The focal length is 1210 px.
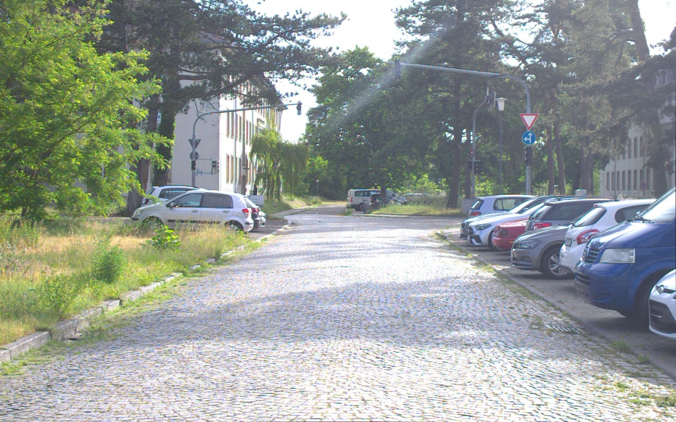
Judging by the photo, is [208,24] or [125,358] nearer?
[125,358]

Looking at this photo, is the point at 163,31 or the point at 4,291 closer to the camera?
the point at 4,291

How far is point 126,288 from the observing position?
17067 mm

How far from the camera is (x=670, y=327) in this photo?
12111 millimetres

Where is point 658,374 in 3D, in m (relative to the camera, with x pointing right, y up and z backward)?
(2.97, -1.54, -11.10)

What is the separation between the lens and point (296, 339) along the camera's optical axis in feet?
40.7

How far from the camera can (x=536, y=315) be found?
15689 mm

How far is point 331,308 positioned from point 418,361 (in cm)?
455

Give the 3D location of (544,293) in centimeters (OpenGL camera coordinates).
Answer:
(336, -138, -1937)

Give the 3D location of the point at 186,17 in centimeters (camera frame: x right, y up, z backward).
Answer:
(-676, 853, -5455)

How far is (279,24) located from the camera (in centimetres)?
5884

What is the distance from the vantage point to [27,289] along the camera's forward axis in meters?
14.6

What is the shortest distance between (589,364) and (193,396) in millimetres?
4178

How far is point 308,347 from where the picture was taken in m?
11.7

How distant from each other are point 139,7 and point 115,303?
37777mm

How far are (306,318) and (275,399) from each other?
5721 millimetres

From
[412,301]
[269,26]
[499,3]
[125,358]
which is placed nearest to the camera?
[125,358]

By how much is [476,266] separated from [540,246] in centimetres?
371

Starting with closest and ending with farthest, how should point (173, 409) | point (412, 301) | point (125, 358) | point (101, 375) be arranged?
point (173, 409) → point (101, 375) → point (125, 358) → point (412, 301)

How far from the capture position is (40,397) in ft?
30.0

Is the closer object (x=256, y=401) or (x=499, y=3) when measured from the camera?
(x=256, y=401)

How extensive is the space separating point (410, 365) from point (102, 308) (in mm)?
5719

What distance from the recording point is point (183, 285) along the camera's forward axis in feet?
66.3
